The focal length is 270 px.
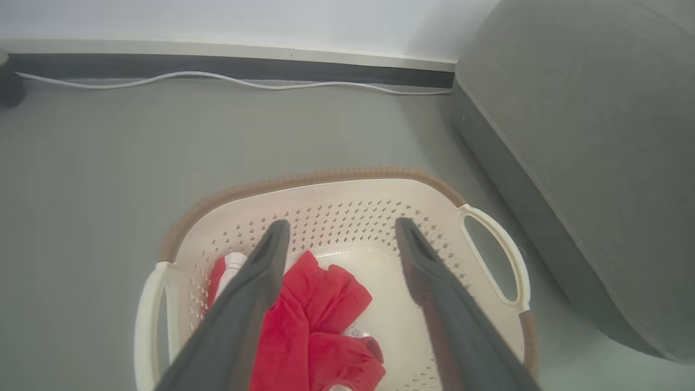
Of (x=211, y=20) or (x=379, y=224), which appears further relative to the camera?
(x=211, y=20)

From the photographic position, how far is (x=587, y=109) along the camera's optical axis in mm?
324

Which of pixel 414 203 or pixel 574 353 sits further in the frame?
pixel 574 353

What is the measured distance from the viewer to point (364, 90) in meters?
0.619

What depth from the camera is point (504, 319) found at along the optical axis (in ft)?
0.811

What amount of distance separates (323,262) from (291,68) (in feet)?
1.360

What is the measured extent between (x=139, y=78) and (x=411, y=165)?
536 mm

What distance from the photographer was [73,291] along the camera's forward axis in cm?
28.5

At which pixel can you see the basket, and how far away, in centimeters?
[325,177], 26.2 centimeters

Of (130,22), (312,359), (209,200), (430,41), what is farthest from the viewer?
(430,41)

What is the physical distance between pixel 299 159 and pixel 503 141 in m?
0.346

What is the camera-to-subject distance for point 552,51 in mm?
354

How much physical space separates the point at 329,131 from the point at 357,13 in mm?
227

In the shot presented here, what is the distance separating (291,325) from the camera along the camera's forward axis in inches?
10.65

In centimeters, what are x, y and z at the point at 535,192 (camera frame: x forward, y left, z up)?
(40.3, -28.6, 2.3)

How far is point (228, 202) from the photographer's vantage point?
0.748 feet

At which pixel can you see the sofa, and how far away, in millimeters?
(586, 135), 328 millimeters

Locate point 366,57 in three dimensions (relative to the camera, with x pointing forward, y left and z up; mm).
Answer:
(573, -37, 328)

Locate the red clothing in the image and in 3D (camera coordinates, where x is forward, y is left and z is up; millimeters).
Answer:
(321, 304), at (310, 34, -114)

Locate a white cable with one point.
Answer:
(244, 83)

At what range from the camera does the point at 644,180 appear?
0.279 m
